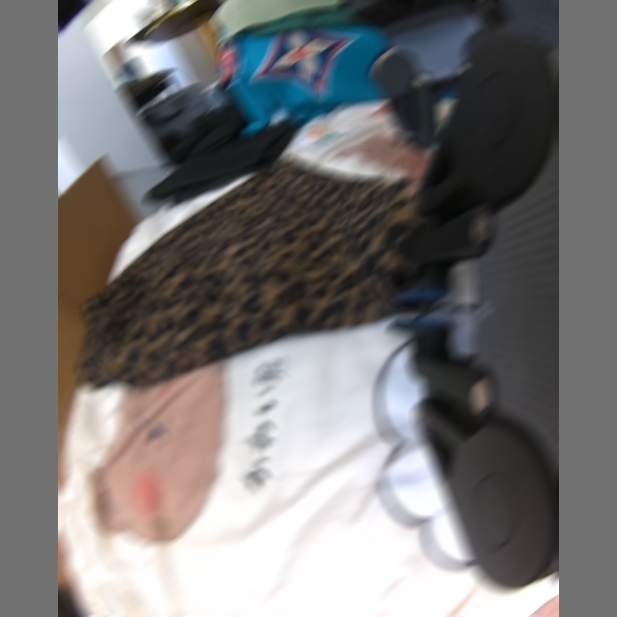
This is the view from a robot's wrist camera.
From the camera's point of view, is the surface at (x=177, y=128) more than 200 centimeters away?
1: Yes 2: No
2

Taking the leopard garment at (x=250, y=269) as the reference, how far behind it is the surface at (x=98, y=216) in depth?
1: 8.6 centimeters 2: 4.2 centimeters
1

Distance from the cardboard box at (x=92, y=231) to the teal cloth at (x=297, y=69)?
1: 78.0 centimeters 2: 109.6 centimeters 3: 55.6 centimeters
3

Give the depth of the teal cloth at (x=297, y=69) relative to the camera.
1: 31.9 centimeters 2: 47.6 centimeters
2

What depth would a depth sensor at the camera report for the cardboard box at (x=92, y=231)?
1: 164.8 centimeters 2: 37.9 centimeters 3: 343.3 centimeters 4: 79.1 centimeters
2

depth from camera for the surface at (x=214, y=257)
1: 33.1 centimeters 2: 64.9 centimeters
1

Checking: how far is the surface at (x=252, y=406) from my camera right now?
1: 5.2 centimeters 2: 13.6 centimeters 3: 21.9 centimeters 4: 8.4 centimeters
3

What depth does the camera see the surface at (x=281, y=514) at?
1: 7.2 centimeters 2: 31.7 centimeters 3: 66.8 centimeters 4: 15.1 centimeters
4

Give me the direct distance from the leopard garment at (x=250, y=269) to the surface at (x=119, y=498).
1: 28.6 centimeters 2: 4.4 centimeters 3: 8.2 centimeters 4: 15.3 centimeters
1

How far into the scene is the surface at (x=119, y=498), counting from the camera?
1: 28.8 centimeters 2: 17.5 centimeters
2

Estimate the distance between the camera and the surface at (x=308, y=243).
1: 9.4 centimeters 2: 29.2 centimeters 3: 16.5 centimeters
2

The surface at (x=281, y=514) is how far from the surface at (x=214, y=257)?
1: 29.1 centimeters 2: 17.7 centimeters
1

